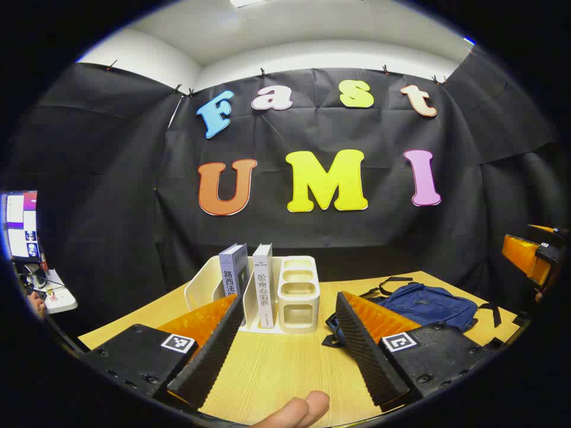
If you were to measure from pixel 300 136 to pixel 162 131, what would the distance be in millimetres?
806

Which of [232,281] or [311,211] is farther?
[311,211]

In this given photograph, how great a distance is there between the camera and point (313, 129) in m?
0.781

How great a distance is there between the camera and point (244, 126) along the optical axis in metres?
0.829

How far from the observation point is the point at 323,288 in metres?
0.669

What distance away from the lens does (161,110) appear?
0.788 m

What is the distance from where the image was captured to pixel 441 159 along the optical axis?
0.625 metres

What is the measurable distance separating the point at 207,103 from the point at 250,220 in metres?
0.839

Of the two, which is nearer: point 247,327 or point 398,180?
point 247,327

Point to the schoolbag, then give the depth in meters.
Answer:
[429,303], 0.334 meters

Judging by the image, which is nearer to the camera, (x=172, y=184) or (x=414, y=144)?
(x=414, y=144)

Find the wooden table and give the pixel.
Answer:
[282, 368]

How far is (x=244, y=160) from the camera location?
0.818 meters

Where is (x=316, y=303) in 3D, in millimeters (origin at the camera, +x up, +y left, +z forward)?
(-222, -65, 364)

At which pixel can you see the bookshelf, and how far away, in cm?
(297,291), 42.4 cm

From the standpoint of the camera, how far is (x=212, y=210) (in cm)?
81.1

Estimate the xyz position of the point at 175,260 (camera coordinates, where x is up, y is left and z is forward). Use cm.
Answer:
(-26.9, 56.8, 82.4)

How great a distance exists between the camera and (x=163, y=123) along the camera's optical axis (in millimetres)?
822

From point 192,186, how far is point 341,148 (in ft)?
2.360

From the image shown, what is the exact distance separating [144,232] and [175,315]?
55.9cm
